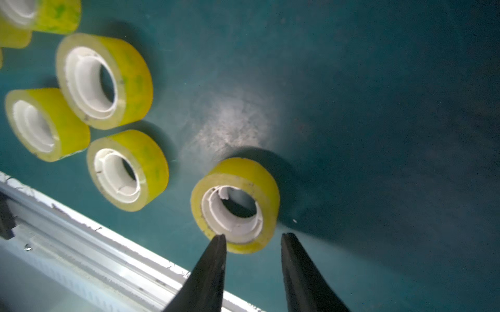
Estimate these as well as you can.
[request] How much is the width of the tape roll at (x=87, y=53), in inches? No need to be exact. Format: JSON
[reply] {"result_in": 2}
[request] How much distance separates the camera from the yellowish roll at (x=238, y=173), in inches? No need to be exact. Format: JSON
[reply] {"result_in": 3}
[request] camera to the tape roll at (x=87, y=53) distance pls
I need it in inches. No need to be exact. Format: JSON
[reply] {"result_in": 4}
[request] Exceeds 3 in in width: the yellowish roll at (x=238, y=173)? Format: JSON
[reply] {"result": false}
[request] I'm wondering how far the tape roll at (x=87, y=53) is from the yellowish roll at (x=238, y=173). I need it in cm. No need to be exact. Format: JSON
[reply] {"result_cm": 10}
